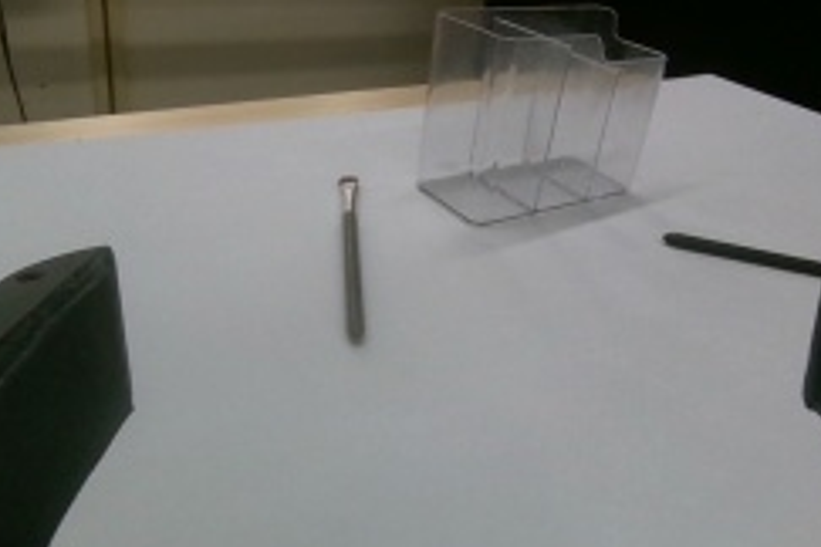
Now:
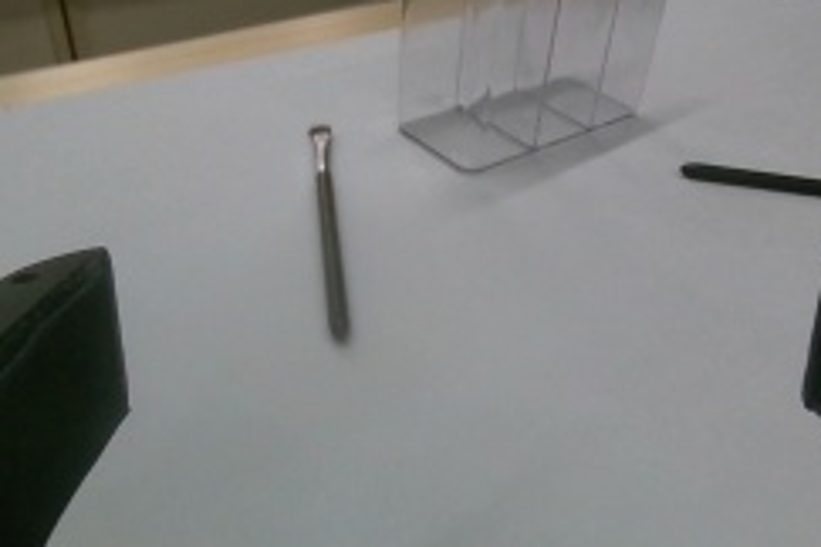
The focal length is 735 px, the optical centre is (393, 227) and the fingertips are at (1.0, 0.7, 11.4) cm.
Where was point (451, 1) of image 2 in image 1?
[469, 88]
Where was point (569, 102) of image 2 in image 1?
[568, 177]
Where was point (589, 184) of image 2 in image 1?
[582, 242]
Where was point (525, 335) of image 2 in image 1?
[516, 356]
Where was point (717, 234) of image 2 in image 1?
[691, 291]
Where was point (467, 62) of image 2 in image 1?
[481, 137]
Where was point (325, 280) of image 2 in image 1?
[345, 296]
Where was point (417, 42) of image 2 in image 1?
[439, 117]
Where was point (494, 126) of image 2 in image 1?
[501, 190]
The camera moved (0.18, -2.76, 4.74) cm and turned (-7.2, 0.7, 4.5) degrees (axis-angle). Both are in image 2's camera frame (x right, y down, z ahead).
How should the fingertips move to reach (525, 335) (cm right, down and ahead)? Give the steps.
Same point in image 1: (516, 356)
Lens distortion: small
Without the rotation = (516, 356) rotated by (7.2, -0.7, -4.5) degrees = (511, 253)
Disparity in y = 253 − 335 = -82 px
Pixels from centre = 253 − 227 = 26 px
Depth = (focal length × move down − pixels from centre × move ahead) / disparity = (735 × (-2.76) − 26 × 4.74) / (-82) = (-2028.6 − 123.24) / (-82) = -2151.84 / (-82) = 26.2 cm
Right of the camera = (x − centre x) × depth / focal length = (525 − 393) × 26.2 / 735 = 4.7 cm
Down from the camera = (y − centre y) × depth / focal length = (335 − 227) × 26.2 / 735 = 3.8 cm
Offset = (right, down, depth) − fingertips = (4.7, 3.8, 26.2) − (1.0, 0.7, 11.4) = (3.7, 3.1, 14.8) cm
Would closing now pinch that exact spot? no
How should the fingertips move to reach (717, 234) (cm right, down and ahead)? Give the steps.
Same point in image 1: (691, 291)
Lens distortion: small
Without the rotation = (691, 291) rotated by (7.2, -0.7, -4.5) degrees = (681, 175)
Disparity in y = 175 − 234 = -59 px
Pixels from centre = 175 − 227 = -52 px
Depth = (focal length × move down − pixels from centre × move ahead) / disparity = (735 × (-2.76) − (-52) × 4.74) / (-59) = (-2028.6 − (-246.48)) / (-59) = -1782.12 / (-59) = 30.2 cm
Right of the camera = (x − centre x) × depth / focal length = (717 − 393) × 30.2 / 735 = 13.3 cm
Down from the camera = (y − centre y) × depth / focal length = (234 − 227) × 30.2 / 735 = 0.3 cm
Offset = (right, down, depth) − fingertips = (13.3, 0.3, 30.2) − (1.0, 0.7, 11.4) = (12.3, -0.4, 18.8) cm
Would closing now pinch that exact spot? no
